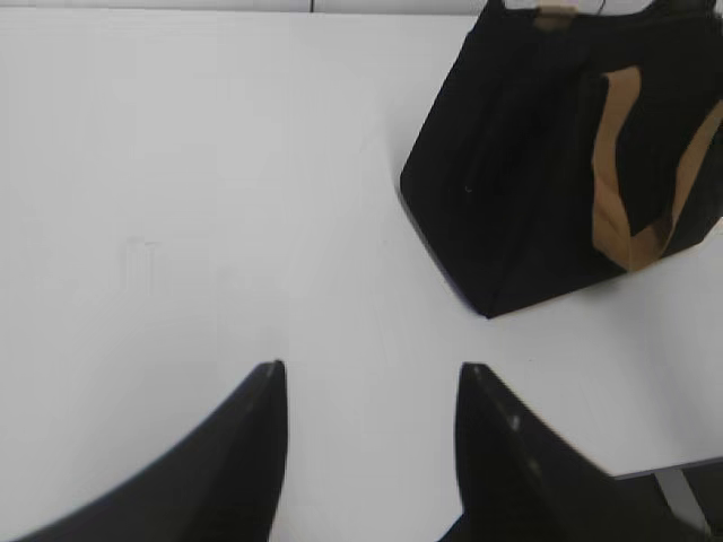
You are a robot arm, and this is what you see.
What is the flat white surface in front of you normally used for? It looks like a tabletop, which is normally used for putting things on or working at.
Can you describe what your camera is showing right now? I see a mostly empty white surface with a black item with tan straps at the upper right, and two dark, blurry gripper fingers at the bottom.
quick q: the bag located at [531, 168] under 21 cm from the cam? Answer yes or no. No
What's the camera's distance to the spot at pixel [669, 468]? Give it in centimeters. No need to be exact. 33
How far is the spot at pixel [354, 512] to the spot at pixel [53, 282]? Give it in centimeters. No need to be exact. 24
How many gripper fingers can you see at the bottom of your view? I can see two gripper fingers.
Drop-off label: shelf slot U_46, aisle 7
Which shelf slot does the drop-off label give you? The label gives shelf slot U_46.
